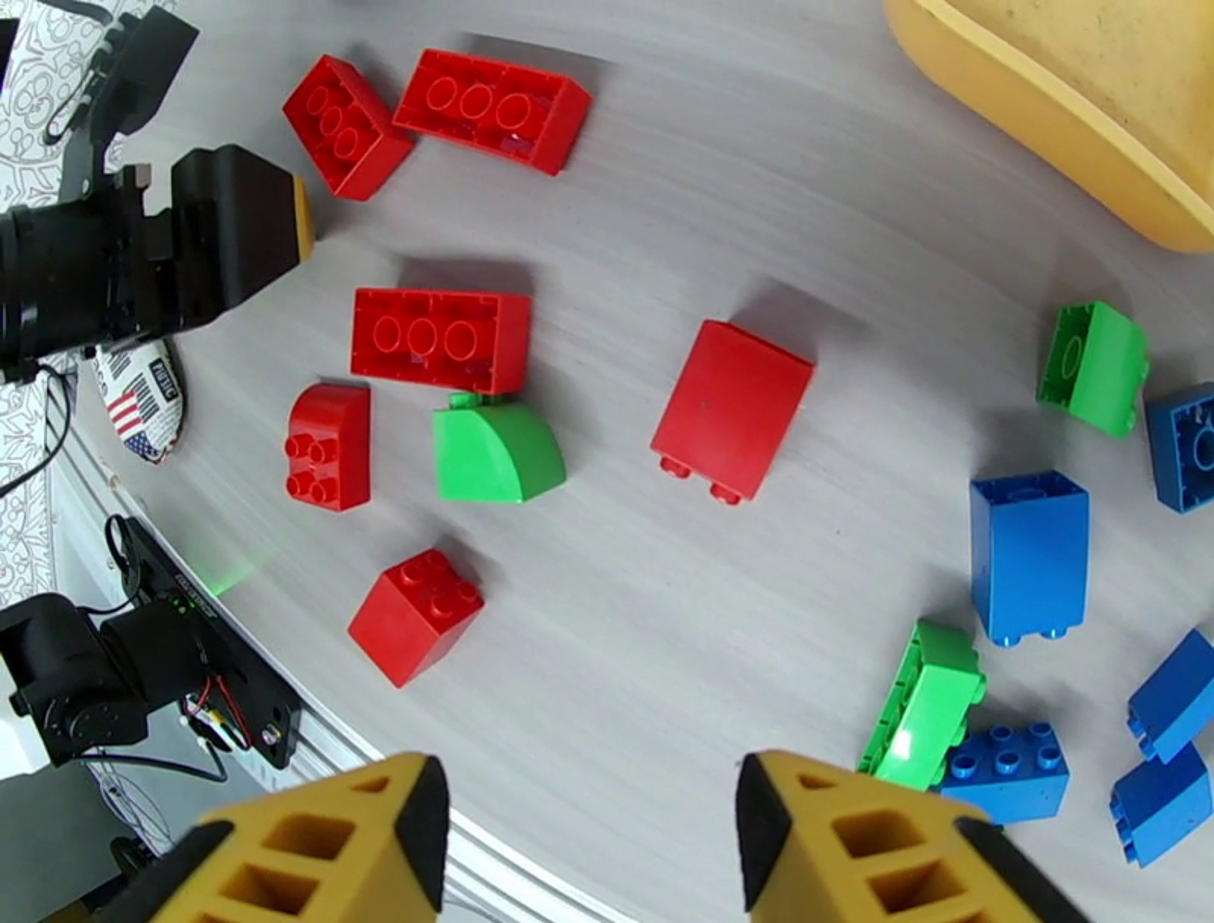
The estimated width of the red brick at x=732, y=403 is 3.1 cm.
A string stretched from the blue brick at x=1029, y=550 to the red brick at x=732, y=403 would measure 9.1 cm.
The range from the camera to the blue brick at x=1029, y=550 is 13.7 cm.
